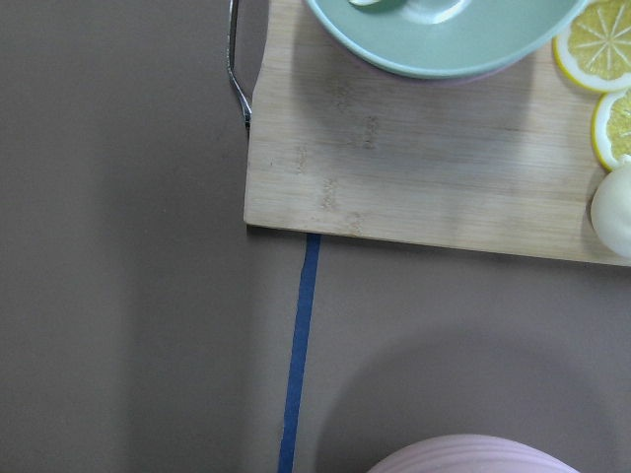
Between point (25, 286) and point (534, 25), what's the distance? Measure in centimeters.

Around 33.4cm.

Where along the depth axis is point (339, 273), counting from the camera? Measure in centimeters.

Around 29.5cm.

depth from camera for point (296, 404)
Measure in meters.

Around 0.308m.

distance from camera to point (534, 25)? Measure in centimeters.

Around 19.6cm.

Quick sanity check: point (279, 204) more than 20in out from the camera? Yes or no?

No.

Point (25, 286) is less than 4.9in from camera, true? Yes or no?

No.

